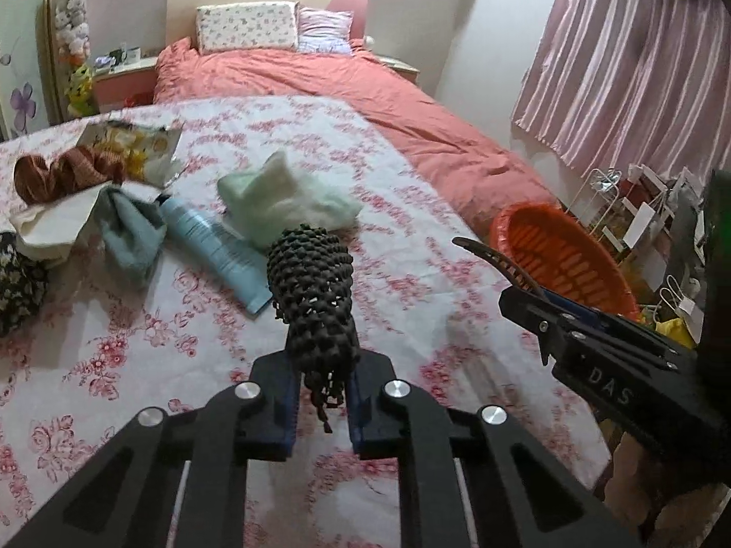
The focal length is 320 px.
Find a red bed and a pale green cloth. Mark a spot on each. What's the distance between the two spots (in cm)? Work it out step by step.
Red bed: at (335, 89), depth: about 134.8 cm
Pale green cloth: at (284, 196), depth: about 19.7 cm
Gap in the image plane: about 75.1 cm
Depth gap = 134.8 - 19.7 = 115.1 cm
Distance = sqrt(gap in the image plane^2 + depth gap^2) = sqrt(75.1^2 + 115.1^2) = 137.4 cm
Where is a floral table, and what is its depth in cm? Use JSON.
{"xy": [67, 381], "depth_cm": 12.3}
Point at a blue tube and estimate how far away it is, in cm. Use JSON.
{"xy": [217, 248], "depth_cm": 19.4}
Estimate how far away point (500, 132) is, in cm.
238.4
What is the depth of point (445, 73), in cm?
269.5
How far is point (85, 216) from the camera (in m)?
0.147
